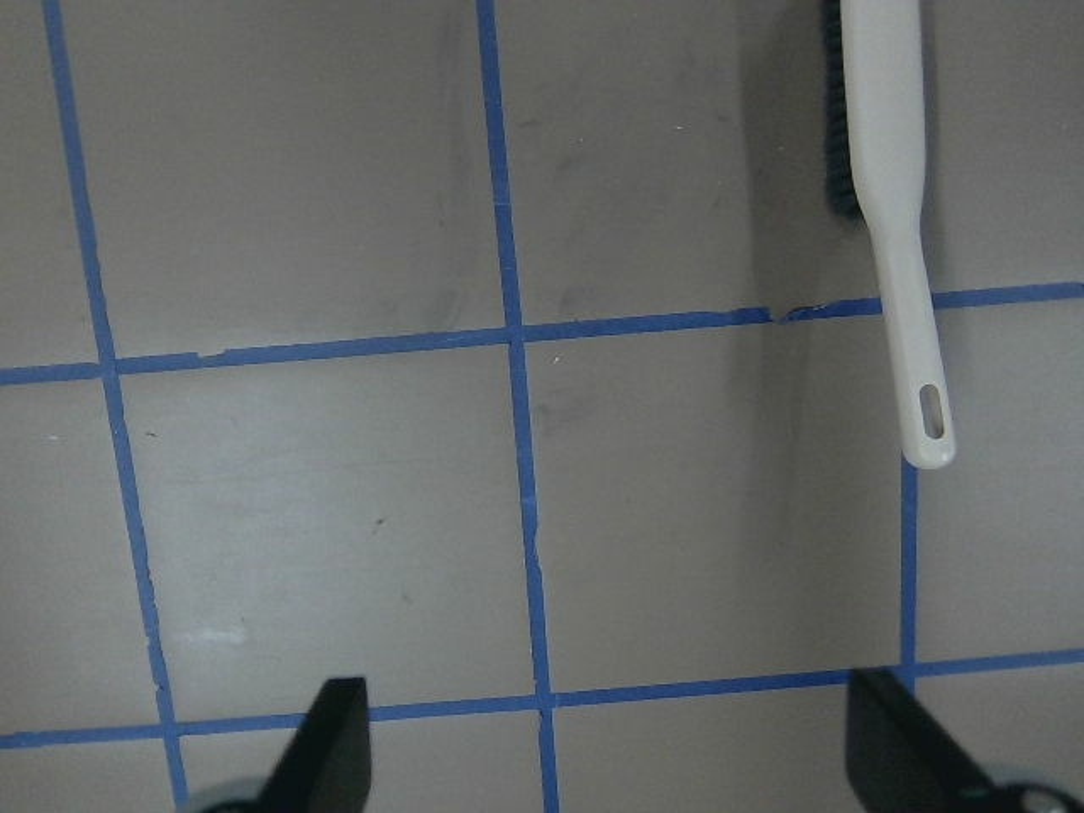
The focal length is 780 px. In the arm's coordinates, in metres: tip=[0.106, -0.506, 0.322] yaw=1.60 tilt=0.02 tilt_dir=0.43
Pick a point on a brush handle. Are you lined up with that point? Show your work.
Brush handle: at (883, 29)
Spot straight below the gripper: (563, 444)
Error right in the image ≈ 0.165 m
Error up in the image ≈ 0.221 m
Image right, in the arm's axes = (cos(yaw), sin(yaw)) = (cos(1.60), sin(1.60)) = (-0.029, 1.000)
Image up, in the arm's axes = (-sin(yaw), cos(yaw)) = (-1.000, -0.029)
Move = error right × image right + error up × image up = 0.165 × (-0.029, 1.000) + 0.221 × (-1.000, -0.029) = (-0.226, 0.159) m
Target = tip + move = (0.106, -0.506) + (-0.226, 0.159) = (-0.120, -0.347) m
Length of the move = √((-0.226)² + 0.159²) = 0.276 m
Lined up (within 0.02 m)? 0.276 ≥ 0.02, so no
